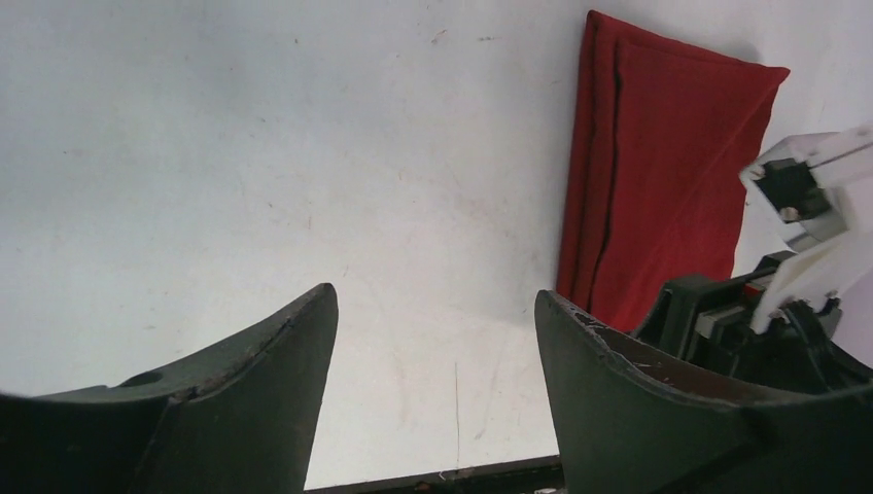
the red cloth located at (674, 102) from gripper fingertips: 29 cm
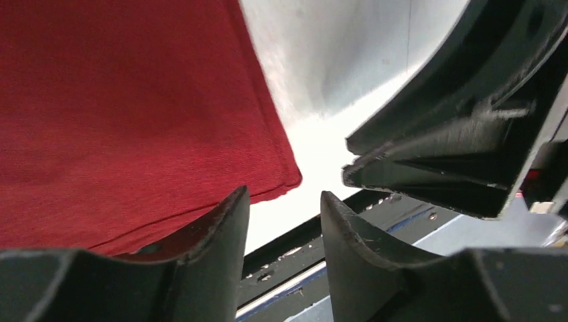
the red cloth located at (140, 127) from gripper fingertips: 8 cm
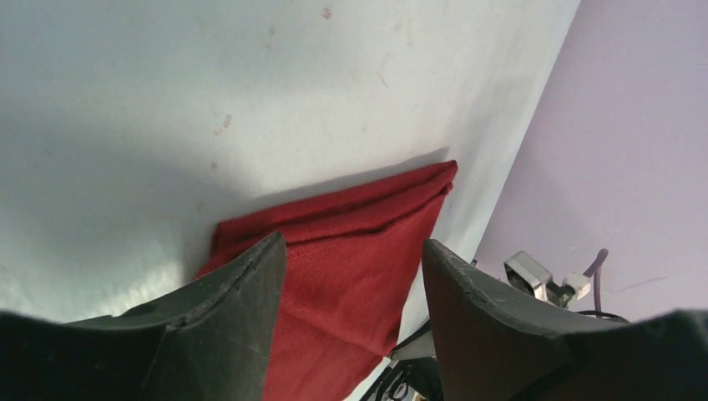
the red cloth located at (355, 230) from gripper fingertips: 6 cm
